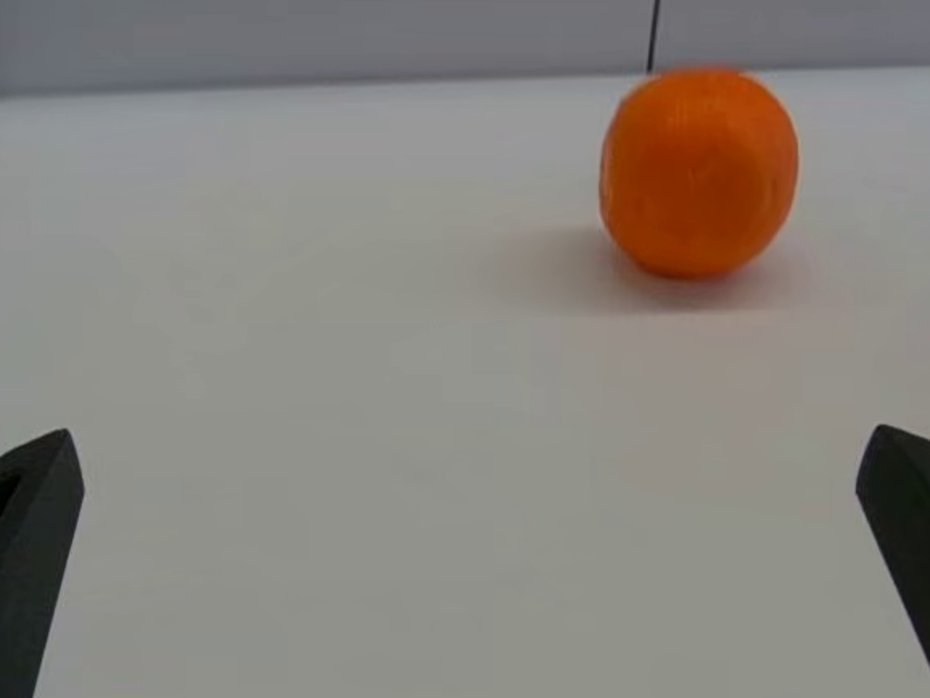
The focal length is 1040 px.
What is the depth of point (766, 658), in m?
0.264
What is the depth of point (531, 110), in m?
0.557
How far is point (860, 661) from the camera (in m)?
0.263
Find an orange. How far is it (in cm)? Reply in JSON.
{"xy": [702, 142], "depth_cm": 36.5}
